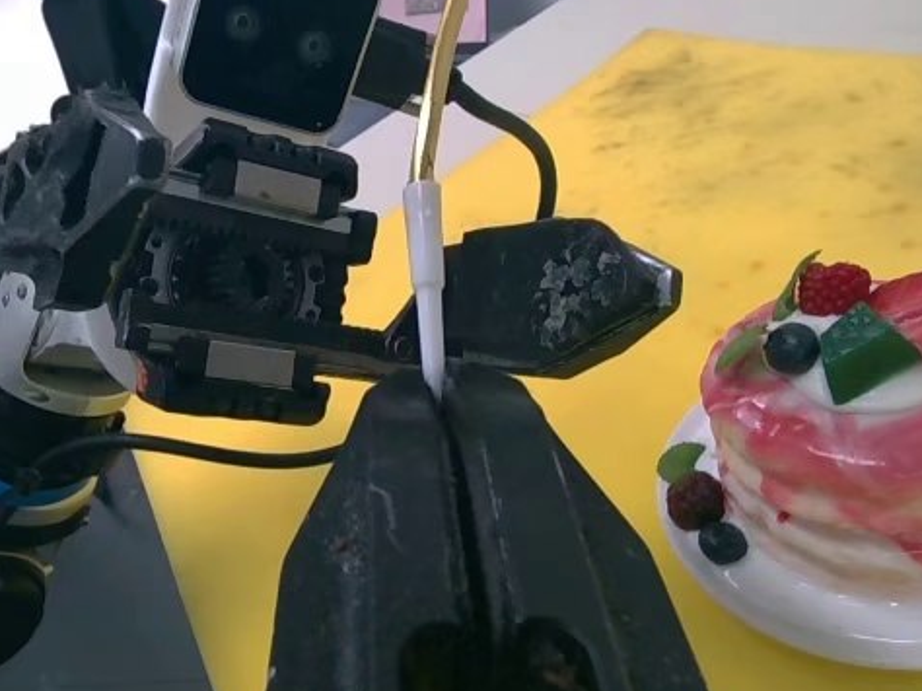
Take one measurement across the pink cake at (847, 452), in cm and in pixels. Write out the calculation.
Physical span ≈ 9.2 cm
Edges: (847, 273), (847, 592)
Span in pixels = 592 − 273 = 319 px
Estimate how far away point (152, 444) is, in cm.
30.5
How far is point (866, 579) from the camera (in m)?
0.213
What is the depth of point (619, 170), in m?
0.465
